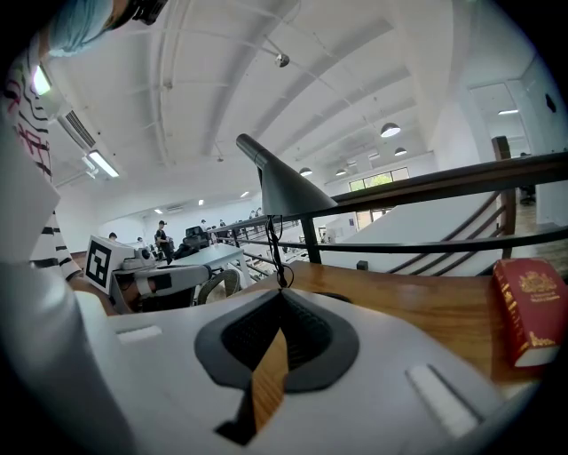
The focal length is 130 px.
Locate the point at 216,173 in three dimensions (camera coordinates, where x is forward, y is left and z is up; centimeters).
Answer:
(497.1, 258.3, 199.3)

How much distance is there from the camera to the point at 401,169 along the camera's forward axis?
15.609 ft

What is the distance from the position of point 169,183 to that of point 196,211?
193.2cm

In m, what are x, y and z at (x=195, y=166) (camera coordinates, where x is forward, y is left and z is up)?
(4.452, 3.274, 2.168)

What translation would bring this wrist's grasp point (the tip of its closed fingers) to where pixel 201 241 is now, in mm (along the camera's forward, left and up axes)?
(2618, 1768, -353)

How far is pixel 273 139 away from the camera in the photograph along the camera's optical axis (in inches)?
188.42

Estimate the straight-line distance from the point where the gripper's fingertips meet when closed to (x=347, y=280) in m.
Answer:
0.461

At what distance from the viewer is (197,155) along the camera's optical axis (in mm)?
4241

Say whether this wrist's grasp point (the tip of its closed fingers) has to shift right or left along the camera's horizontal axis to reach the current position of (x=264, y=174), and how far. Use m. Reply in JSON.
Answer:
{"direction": "left", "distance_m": 0.032}

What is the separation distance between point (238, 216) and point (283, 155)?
12.049 ft

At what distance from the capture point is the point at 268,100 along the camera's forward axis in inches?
112.80

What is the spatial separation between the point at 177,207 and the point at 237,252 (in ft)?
19.668

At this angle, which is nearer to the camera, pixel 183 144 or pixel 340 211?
pixel 340 211

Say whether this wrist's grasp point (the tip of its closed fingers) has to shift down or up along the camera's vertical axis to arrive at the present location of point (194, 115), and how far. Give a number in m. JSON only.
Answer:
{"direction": "up", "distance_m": 2.768}

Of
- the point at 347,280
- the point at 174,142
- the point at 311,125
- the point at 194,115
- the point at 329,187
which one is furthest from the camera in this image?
the point at 329,187

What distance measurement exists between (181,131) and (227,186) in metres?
2.788

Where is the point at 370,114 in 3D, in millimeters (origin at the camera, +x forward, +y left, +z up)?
(3375, -3102, 3767)

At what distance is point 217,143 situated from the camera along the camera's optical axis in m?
4.059

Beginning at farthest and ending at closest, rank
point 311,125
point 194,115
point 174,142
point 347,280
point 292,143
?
point 292,143
point 311,125
point 174,142
point 194,115
point 347,280

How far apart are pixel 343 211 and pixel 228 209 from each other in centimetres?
649.9

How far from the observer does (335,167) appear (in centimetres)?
667.8

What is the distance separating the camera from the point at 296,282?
0.543 metres

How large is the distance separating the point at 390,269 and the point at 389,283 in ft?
6.954

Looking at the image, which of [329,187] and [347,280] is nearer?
[347,280]

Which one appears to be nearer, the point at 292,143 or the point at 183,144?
the point at 183,144

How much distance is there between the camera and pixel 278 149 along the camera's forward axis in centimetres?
552.2

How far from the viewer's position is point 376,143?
15.995ft
